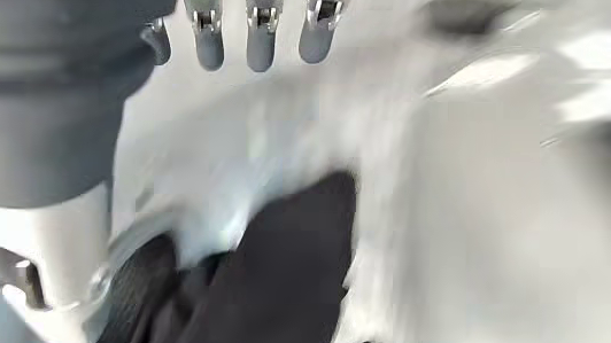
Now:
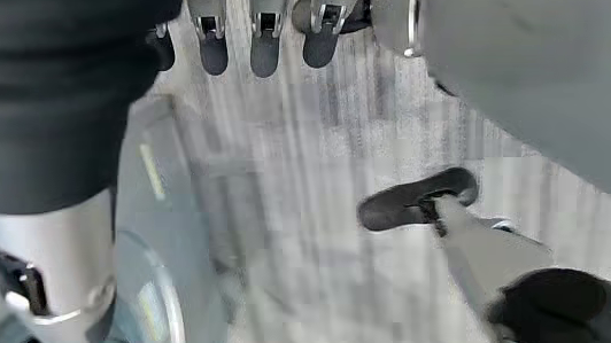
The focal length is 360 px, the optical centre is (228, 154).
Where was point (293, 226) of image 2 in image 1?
[380, 195]
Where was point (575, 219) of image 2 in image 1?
out of view
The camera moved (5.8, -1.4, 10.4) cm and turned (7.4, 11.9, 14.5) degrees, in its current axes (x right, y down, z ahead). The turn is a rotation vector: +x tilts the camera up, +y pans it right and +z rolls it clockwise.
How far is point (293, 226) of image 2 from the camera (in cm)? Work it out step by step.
Match in image 1: (380, 195)
Lens distortion: small
With the camera's turn undone = (380, 195) rotated by (-7.4, -11.9, -14.5) degrees = (311, 210)
Disparity in x = 311 - 293 = 18 px
Pixels from centre = 311 - 228 = 83 px
Depth = (focal length × move right - pixels from centre × move ahead) / disparity = (360 × 5.8 - 83 × 10.4) / 18 = (2088 - 863.2) / 18 = 1224.8 / 18 = 68.0 cm
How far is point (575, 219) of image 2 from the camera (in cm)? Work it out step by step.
Match in image 1: out of view, so can't triangulate
Depth by eye ≈ 57.2 cm
